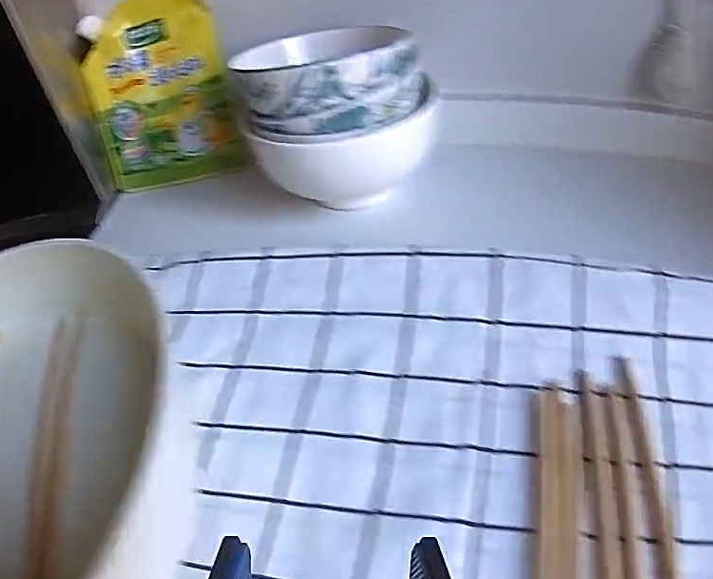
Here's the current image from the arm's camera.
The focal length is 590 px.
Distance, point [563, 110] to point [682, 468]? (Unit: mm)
roughly 297 mm
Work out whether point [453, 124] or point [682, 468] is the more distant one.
point [453, 124]
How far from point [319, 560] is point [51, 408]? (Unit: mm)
roughly 178 mm
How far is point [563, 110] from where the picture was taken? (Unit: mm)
roughly 434 mm
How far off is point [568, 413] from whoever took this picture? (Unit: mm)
roughly 272 mm
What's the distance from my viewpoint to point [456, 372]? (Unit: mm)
roughly 302 mm
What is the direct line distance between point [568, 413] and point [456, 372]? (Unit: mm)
roughly 62 mm
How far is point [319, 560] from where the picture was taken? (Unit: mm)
roughly 237 mm
